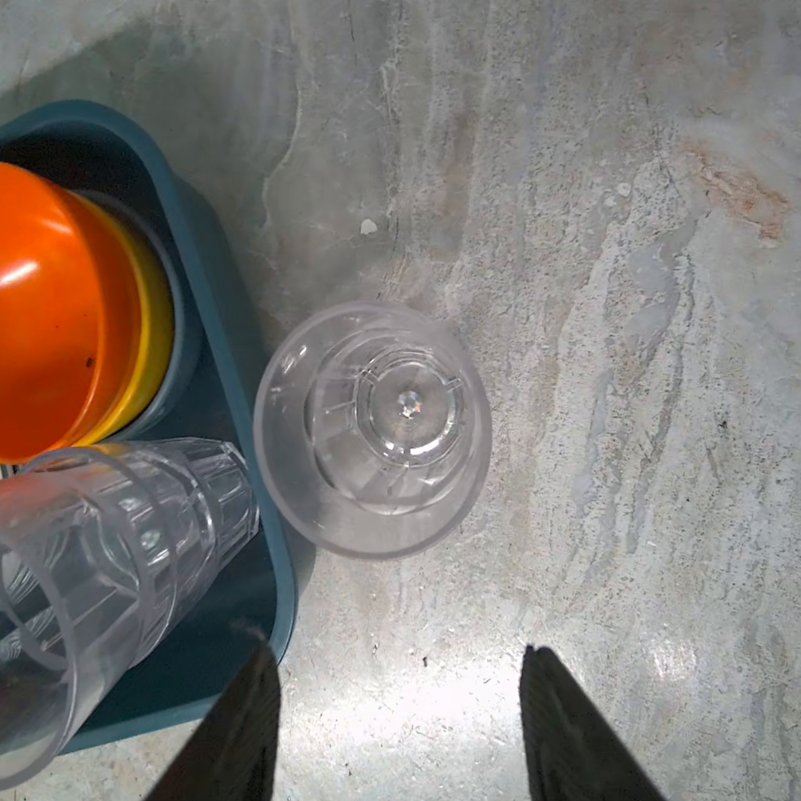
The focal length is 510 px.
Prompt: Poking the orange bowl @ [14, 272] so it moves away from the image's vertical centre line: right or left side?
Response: right

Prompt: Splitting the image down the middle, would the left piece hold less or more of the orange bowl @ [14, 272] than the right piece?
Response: more

